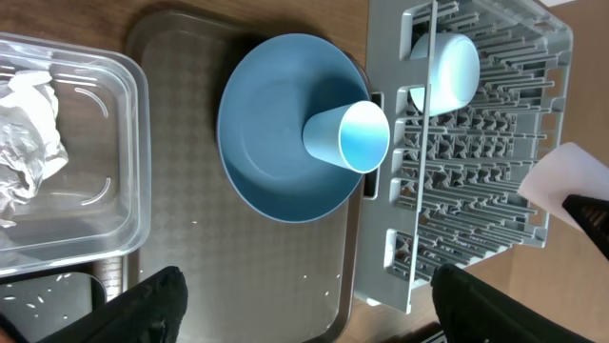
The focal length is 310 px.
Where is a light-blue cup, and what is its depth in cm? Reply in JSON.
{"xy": [356, 133], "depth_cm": 36.6}
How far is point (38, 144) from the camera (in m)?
0.22
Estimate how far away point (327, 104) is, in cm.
39.7
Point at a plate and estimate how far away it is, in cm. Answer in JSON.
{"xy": [295, 79], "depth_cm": 37.2}
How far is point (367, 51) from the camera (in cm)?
44.0
